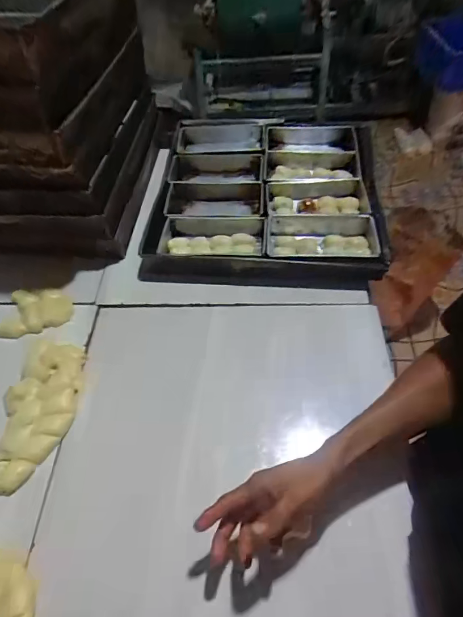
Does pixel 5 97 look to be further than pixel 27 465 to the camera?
No

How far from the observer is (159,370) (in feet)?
2.646

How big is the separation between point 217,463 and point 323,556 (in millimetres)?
328

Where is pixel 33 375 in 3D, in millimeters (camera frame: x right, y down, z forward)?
(-322, 108, 636)

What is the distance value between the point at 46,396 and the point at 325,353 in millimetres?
530

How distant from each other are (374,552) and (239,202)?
2.196 feet

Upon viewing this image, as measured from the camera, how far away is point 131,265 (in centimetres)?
76.1

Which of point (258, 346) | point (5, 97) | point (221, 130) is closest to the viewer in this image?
point (5, 97)

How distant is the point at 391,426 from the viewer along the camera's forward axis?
425 millimetres

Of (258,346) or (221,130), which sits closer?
(258,346)

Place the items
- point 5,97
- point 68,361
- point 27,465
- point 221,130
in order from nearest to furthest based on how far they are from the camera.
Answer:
point 5,97 < point 27,465 < point 68,361 < point 221,130

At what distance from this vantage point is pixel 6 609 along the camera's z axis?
0.448 meters

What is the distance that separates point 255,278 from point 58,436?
0.411 meters

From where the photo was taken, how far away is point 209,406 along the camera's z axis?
0.845 meters

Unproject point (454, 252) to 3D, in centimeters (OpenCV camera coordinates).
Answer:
(78.2, -19.6, 137.1)

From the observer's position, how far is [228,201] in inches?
32.94

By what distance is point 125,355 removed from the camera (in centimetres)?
77.9

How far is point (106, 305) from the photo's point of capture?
72.1 centimetres

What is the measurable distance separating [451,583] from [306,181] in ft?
2.272

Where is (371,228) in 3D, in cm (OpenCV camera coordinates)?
(27.0, -15.3, 75.2)

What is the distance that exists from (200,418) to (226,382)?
10.1 cm

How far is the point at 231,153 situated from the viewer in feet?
2.952

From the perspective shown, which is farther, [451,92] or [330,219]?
[451,92]
